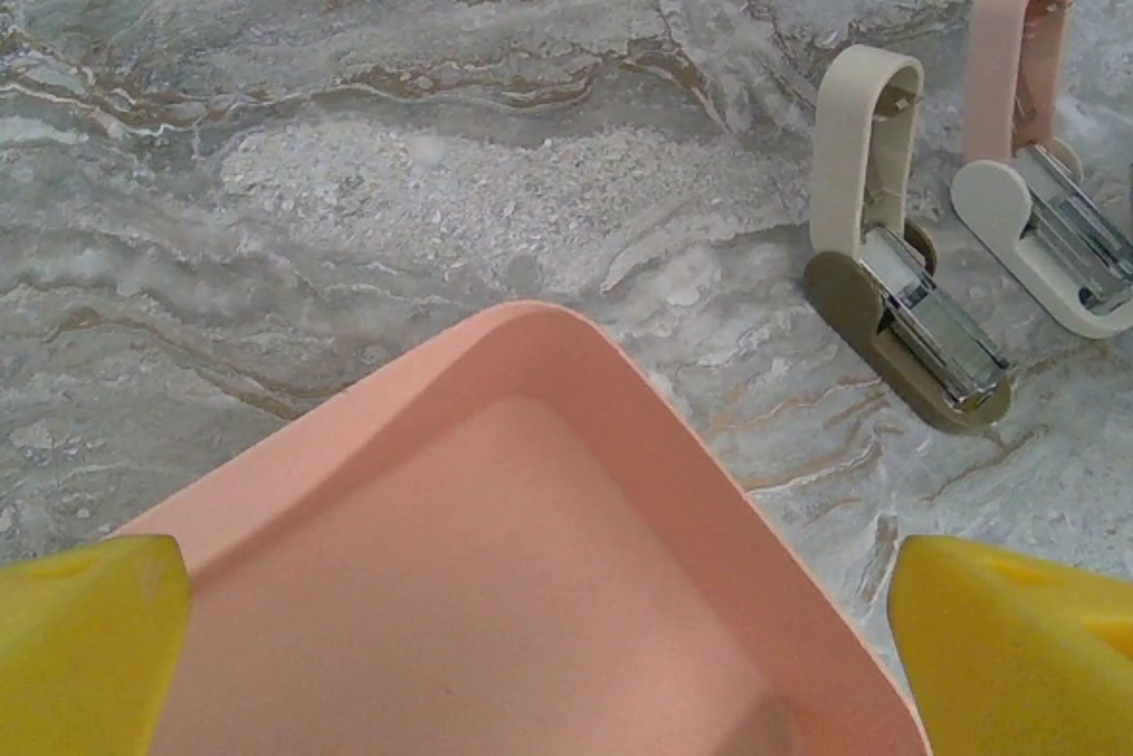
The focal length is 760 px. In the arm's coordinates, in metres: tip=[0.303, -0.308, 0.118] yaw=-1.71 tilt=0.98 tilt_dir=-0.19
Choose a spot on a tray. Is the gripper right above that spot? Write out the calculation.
Tray: pixel (672, 466)
Where the gripper would land: (504, 653)
Error right in the picture ~ 0.035 m
Error up in the picture ~ 0.036 m
Picture right, in the arm's axes = (cos(yaw), sin(yaw)) = (cos(-1.71), sin(-1.71)) = (-0.139, -0.990)
Picture up, in the arm's axes = (-sin(yaw), cos(yaw)) = (0.990, -0.139)
Move = error right * picture right + error up * picture up = 0.035 * (-0.139, -0.990) + 0.036 * (0.990, -0.139) = (0.031, -0.040) m
New position = tip + move = (0.303, -0.308) + (0.031, -0.040) = (0.334, -0.348) m
Distance to move = sqrt(0.031**2 + (-0.040)**2) = 0.051 m
Lined up (within 0.02 m)? 0.051 >= 0.02, so no
